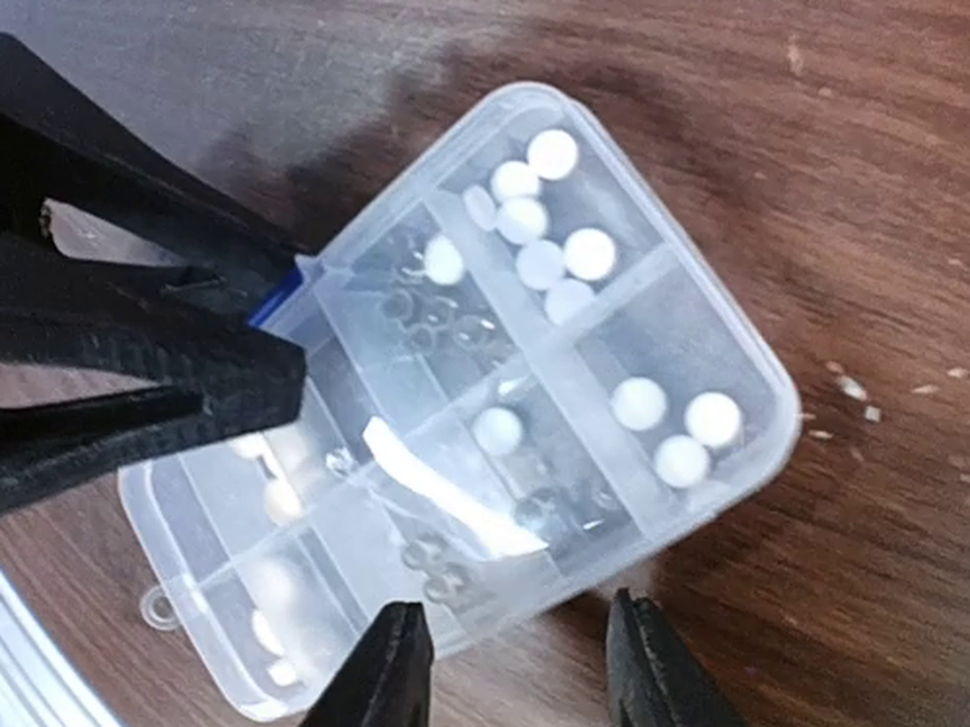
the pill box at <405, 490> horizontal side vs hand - left
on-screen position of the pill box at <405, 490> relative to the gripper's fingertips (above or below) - above
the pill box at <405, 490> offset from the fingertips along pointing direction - 22 mm
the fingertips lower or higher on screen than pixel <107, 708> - higher
